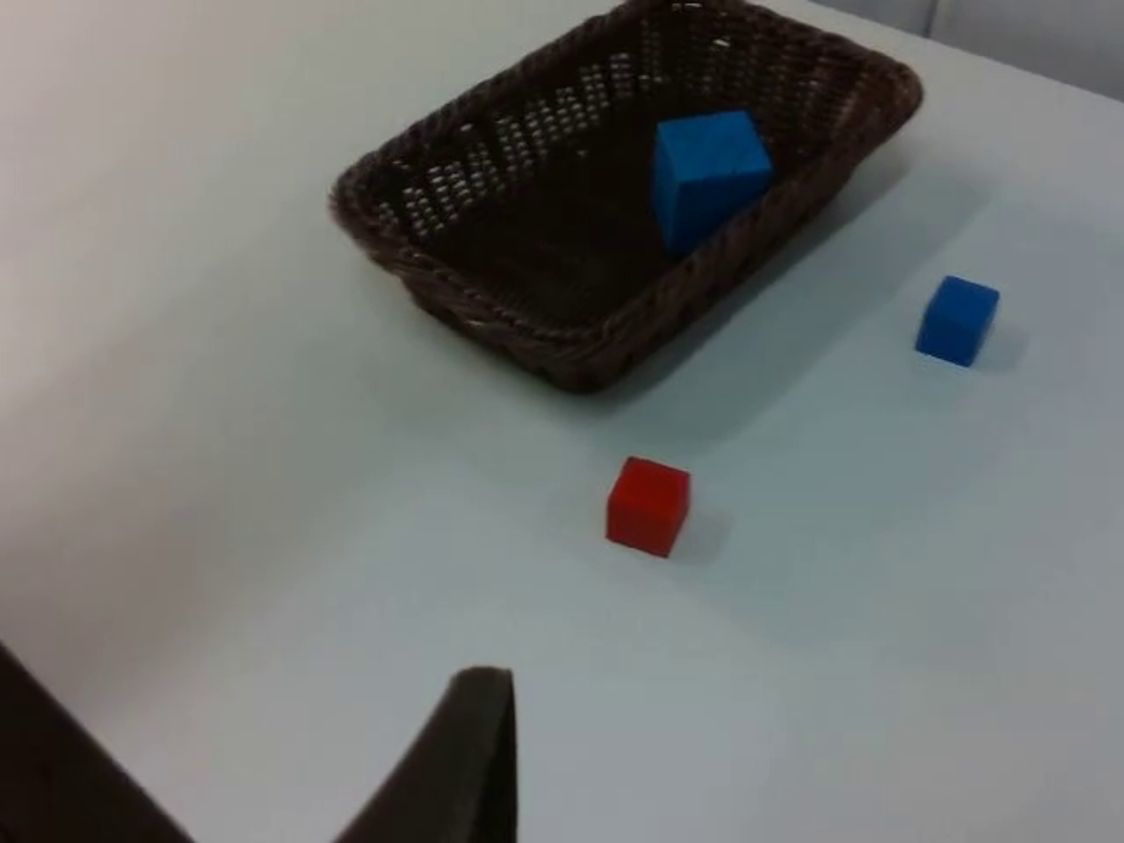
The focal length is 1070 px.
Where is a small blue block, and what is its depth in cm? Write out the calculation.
Location: (959, 320)
Edge pixels: (943, 361), (969, 281)
Size in pixels = √((969 − 943)² + (361 − 281)²) = 84 px
True size ≈ 4.1 cm
Distance from the camera = focal length × true size / size in pixels = 1070 × 4.1 / 84 = 52.2 cm
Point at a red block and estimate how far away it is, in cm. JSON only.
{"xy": [647, 506], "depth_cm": 45.6}
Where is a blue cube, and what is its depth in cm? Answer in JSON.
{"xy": [710, 169], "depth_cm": 54.7}
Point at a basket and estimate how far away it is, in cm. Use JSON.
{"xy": [476, 299], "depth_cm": 49.9}
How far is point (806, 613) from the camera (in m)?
0.452
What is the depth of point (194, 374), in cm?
56.3
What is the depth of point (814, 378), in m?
0.543
